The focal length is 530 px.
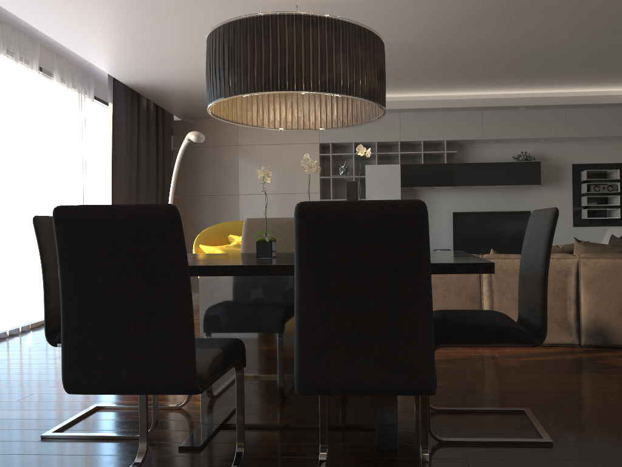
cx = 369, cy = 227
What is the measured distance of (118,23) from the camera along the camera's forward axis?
4133 millimetres

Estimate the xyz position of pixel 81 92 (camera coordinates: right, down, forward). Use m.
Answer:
(-3.14, -1.48, 5.82)

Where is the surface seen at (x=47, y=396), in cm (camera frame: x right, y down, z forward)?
(-175, 91, 291)

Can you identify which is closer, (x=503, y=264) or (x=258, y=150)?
(x=503, y=264)

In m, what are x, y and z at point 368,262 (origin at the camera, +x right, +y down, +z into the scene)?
(0.00, 0.10, 1.49)

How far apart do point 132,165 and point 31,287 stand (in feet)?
6.47

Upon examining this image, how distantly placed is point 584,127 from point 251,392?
635 centimetres

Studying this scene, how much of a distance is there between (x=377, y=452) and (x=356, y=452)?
0.27 ft

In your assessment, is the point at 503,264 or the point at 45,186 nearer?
the point at 503,264

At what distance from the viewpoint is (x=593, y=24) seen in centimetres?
429

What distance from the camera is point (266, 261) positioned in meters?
2.13

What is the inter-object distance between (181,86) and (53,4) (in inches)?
85.3

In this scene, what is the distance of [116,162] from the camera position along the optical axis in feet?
19.6

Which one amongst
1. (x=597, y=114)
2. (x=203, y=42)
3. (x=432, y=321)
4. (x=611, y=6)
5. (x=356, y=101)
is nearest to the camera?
(x=432, y=321)

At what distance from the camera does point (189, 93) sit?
6.28 metres

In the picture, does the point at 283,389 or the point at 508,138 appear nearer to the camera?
the point at 283,389

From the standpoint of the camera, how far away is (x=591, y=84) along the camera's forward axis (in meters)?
6.81

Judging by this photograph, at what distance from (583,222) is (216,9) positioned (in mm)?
5822

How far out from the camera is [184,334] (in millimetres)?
1554

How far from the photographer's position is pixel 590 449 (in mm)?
2115

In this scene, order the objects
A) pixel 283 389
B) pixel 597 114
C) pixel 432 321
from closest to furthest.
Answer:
1. pixel 432 321
2. pixel 283 389
3. pixel 597 114

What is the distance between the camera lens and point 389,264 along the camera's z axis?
1494 mm

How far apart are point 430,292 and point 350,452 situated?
96 cm
